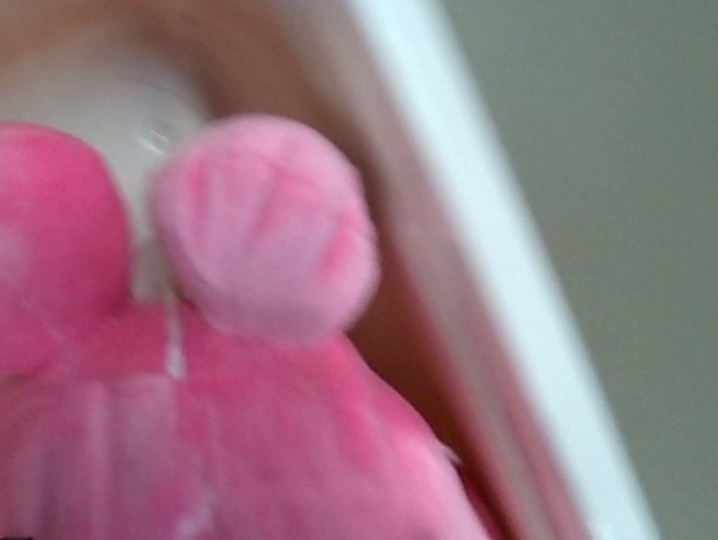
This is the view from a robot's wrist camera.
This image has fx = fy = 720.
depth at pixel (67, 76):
25 cm
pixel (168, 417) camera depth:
16 cm
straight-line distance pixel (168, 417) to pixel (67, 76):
15 cm
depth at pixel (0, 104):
24 cm
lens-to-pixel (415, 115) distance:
26 cm
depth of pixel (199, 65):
25 cm
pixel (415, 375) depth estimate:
28 cm
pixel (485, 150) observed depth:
27 cm
